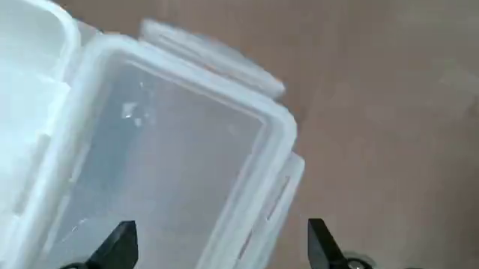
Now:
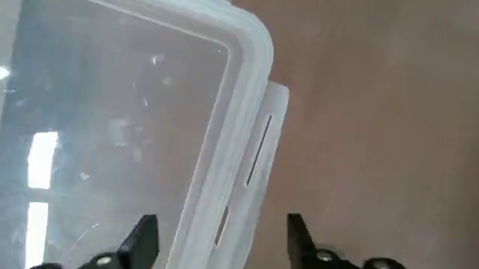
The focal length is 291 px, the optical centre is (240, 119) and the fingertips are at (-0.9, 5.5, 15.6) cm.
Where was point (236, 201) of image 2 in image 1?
[259, 228]
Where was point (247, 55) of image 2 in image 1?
[277, 132]
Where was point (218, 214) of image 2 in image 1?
[243, 237]
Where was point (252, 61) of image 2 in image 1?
[280, 137]
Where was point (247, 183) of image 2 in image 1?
[268, 217]
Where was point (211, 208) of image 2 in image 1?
[236, 232]
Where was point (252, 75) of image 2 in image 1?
[278, 146]
